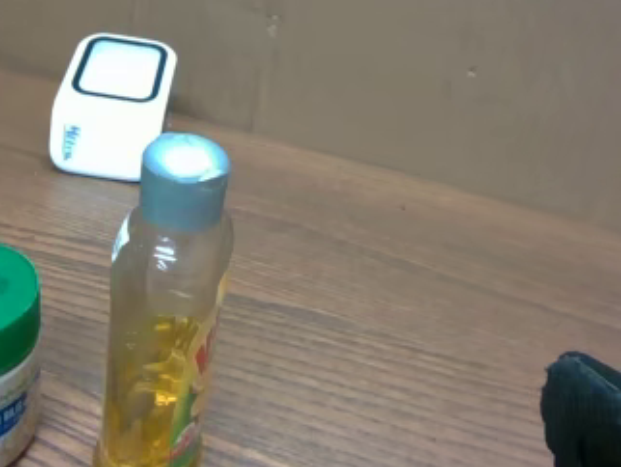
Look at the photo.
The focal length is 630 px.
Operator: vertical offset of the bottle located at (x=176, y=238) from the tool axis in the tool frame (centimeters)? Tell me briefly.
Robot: Move the gripper 4.6 centimeters down.
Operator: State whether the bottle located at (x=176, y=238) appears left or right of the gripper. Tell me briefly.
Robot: Left for the bottle located at (x=176, y=238).
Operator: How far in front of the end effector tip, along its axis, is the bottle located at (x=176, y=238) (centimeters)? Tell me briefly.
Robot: Something like 11.3 centimeters.
